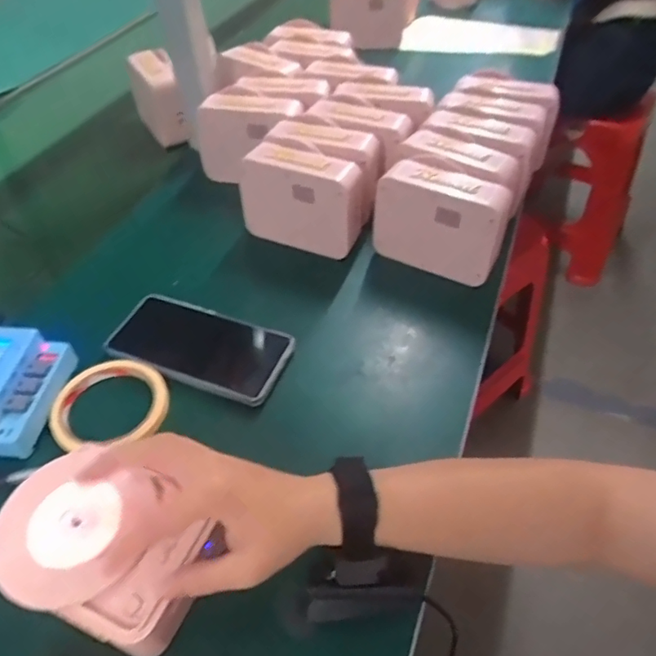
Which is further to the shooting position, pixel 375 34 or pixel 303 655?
pixel 375 34

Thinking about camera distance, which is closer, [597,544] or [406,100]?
[597,544]

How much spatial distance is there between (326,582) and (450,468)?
4.71 inches

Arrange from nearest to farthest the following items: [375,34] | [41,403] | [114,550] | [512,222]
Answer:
[114,550] < [41,403] < [512,222] < [375,34]

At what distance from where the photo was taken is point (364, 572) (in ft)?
1.091

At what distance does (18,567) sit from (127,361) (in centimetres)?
19.1

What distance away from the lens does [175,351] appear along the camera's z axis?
0.529 m

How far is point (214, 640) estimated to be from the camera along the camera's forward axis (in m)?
0.364

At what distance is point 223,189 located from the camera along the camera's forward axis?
64.7cm

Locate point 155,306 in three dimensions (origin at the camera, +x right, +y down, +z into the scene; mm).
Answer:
(-174, -22, 538)

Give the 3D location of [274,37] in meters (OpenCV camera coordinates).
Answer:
(-0.078, -0.423, 0.781)

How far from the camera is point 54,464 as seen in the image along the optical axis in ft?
1.235

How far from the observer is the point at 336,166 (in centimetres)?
53.5

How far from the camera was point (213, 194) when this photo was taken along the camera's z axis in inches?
25.53

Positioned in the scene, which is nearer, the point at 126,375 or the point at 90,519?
the point at 90,519

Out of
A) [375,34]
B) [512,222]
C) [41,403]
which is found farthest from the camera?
[375,34]

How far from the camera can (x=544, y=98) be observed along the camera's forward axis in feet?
2.073

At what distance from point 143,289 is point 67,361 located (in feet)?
0.416

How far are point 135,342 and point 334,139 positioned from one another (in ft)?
0.976

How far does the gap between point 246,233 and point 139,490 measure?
33.0cm

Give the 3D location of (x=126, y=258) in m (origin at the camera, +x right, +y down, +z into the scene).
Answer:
(-0.221, -0.077, 0.588)

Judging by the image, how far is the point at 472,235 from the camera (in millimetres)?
514
